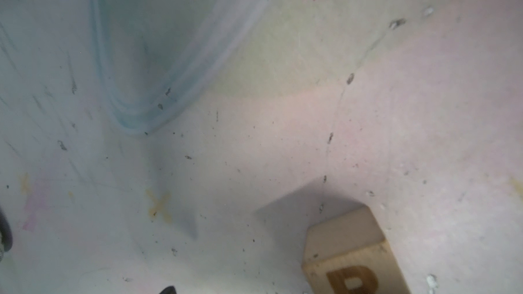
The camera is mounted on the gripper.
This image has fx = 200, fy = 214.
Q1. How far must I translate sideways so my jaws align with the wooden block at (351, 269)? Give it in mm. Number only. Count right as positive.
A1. 29

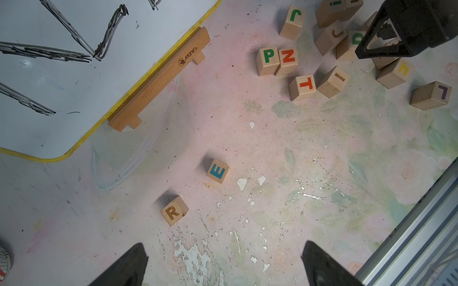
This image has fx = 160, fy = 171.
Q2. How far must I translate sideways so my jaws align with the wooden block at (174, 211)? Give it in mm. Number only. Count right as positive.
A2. -78

